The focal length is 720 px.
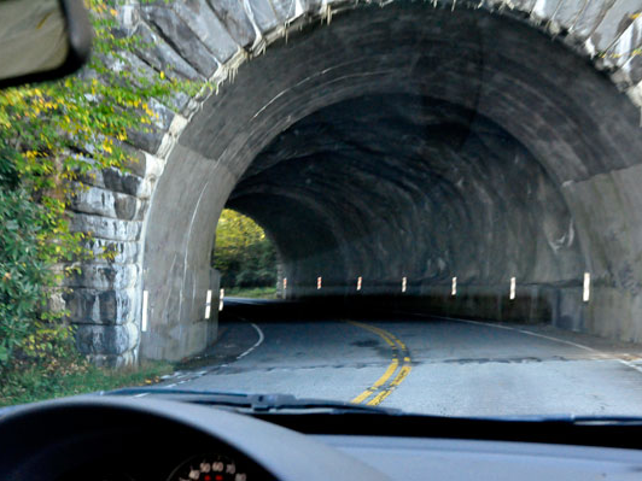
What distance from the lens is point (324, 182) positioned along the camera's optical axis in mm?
30360

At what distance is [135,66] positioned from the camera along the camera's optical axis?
10823 mm

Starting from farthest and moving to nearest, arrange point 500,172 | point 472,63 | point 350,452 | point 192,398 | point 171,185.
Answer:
point 500,172, point 472,63, point 171,185, point 192,398, point 350,452

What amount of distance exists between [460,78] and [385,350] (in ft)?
22.2

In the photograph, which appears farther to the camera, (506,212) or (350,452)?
(506,212)

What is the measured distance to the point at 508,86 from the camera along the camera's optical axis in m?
16.5

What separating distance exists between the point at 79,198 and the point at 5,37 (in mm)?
9657

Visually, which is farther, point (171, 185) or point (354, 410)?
point (171, 185)

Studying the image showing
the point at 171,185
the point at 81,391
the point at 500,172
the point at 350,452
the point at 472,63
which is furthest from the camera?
the point at 500,172

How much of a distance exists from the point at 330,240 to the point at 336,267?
1.62 meters

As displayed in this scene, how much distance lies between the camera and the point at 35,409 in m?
2.22

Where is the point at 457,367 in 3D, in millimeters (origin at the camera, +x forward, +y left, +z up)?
(11871, -2265, -2095)

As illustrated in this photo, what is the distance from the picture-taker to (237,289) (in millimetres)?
66050

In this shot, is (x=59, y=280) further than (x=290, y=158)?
No

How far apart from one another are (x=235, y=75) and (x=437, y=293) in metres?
18.2

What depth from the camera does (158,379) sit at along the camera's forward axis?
38.3ft

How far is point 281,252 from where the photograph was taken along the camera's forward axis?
151ft

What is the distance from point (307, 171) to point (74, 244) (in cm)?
1807

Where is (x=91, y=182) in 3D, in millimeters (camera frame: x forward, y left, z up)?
(11478, 3678, 927)

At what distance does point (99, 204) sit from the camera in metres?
11.6

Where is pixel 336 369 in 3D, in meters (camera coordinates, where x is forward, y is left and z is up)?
(12.13, -0.25, -2.18)

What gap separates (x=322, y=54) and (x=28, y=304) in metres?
7.84

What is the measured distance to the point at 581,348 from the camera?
14.8 metres
